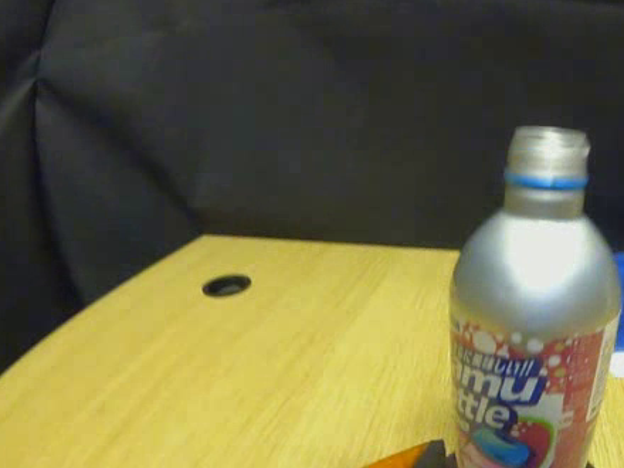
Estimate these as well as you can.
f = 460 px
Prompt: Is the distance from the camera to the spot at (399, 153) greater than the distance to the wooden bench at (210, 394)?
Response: yes

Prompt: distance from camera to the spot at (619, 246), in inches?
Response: around 14.9 in

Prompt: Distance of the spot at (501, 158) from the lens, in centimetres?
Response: around 39.8 cm

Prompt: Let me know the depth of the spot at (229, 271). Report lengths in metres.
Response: around 0.503 m

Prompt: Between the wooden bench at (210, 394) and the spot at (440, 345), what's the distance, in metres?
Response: around 0.181 m

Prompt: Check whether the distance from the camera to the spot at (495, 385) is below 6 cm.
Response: no

